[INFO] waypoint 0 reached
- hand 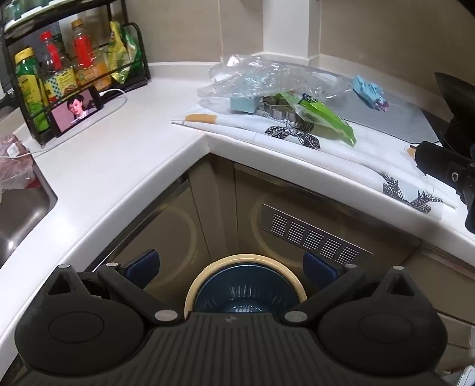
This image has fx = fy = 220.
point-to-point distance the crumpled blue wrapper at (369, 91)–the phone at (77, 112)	69.8 centimetres
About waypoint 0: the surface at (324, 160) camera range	26.1 centimetres
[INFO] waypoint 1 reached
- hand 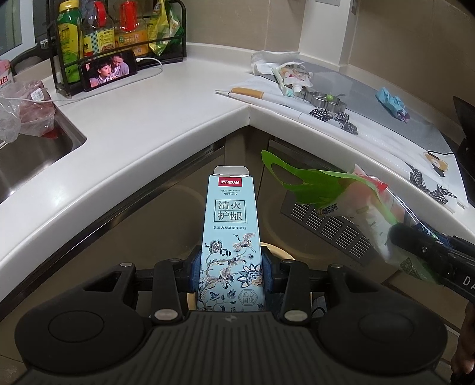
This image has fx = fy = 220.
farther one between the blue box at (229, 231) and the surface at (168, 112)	the surface at (168, 112)
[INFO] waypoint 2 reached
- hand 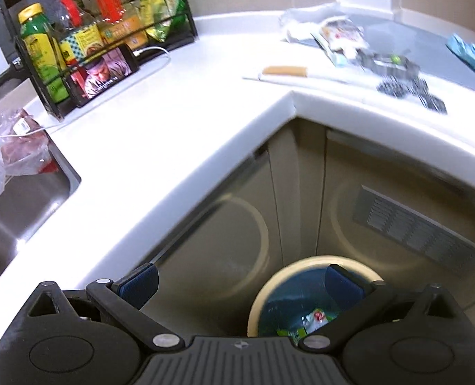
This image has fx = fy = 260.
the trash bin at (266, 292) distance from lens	46.7 centimetres
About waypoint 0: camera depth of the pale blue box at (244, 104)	33.0 centimetres
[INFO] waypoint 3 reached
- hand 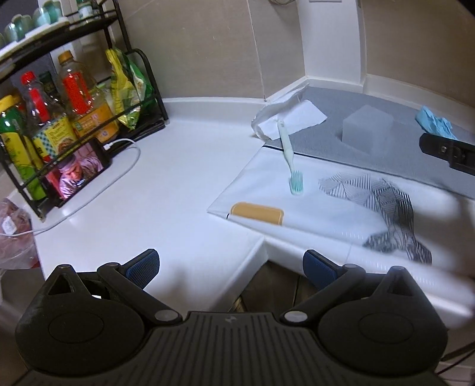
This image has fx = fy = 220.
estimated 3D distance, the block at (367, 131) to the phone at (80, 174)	55.5 centimetres
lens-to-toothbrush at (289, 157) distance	31.0 centimetres
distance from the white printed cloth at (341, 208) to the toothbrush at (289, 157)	11.1 centimetres
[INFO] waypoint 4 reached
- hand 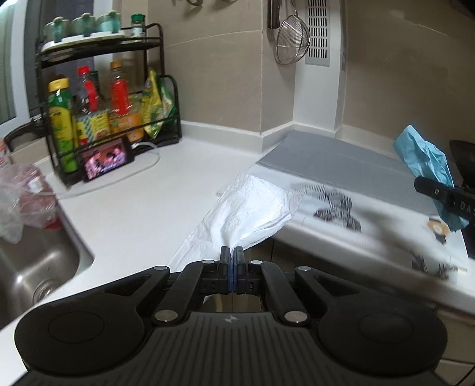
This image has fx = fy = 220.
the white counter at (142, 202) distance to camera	41.8 centimetres
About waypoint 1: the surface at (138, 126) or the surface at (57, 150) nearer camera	the surface at (138, 126)
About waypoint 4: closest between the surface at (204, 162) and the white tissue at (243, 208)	the white tissue at (243, 208)
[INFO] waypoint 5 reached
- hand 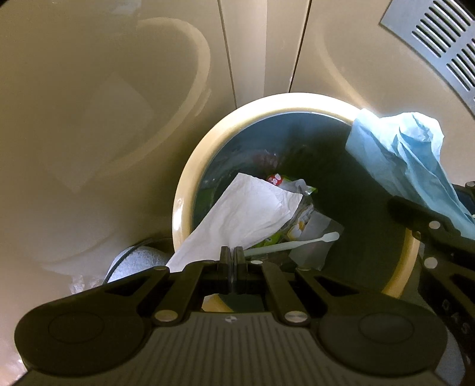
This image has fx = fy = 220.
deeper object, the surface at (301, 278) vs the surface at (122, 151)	the surface at (122, 151)
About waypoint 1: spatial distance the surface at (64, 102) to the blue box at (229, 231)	55.8 centimetres
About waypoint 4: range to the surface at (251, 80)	51.3 centimetres
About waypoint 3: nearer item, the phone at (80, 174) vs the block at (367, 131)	the block
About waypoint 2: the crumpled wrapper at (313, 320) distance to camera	59.0 centimetres
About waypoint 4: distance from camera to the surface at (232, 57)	50.3 centimetres
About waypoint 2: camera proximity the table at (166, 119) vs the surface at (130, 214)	the surface at (130, 214)
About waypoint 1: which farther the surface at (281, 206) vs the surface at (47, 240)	the surface at (281, 206)
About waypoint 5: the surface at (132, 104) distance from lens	13.3 centimetres
